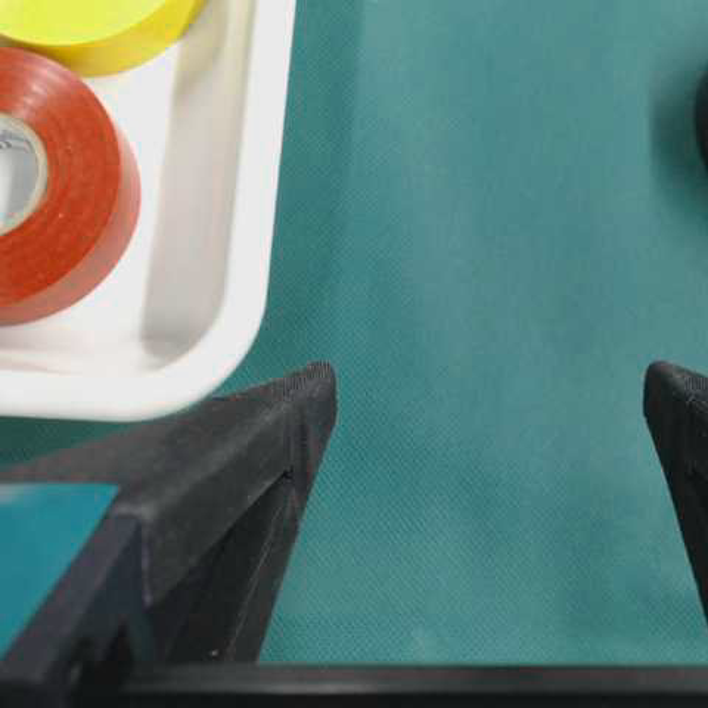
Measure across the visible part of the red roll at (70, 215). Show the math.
Physical size ≈ 6.4 cm
Edge pixels: (70, 71), (70, 304)
Size in pixels = 304 - 71 = 233 px
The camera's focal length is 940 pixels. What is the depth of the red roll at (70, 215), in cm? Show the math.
Depth = focal length × physical size / size in pixels = 940 × 6.4 / 233 = 25.8 cm
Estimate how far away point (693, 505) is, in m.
0.141
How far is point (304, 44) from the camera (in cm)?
28.3
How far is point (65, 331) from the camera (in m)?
0.258
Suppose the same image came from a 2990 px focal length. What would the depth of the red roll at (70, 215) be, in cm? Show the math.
Depth = focal length × physical size / size in pixels = 2990 × 6.4 / 233 = 82.1 cm
